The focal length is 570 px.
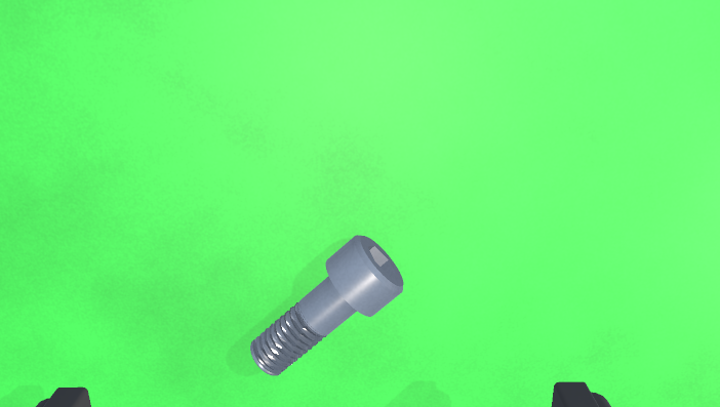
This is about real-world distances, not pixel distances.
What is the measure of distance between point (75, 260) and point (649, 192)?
6.08 inches

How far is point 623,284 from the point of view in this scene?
15.7cm

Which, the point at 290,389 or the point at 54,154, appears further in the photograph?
the point at 290,389

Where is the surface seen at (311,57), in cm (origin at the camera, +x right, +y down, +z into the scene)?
(-1.2, -3.5, 13.7)

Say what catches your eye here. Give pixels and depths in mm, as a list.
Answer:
- bolt (330, 303): 143 mm

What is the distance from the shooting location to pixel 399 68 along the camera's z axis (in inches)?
5.43

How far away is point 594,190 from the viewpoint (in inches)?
5.83

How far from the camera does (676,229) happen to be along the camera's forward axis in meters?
0.152

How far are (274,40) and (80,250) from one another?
7.8 cm

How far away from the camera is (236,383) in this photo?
0.556 feet

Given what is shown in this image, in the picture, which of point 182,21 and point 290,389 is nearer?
point 182,21

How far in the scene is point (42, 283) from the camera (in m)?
0.159

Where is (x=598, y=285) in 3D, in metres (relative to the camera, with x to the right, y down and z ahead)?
(0.065, 0.022, 0.157)

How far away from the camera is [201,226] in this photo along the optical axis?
153mm

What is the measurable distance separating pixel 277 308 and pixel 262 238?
2.1 centimetres

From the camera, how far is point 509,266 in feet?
0.511
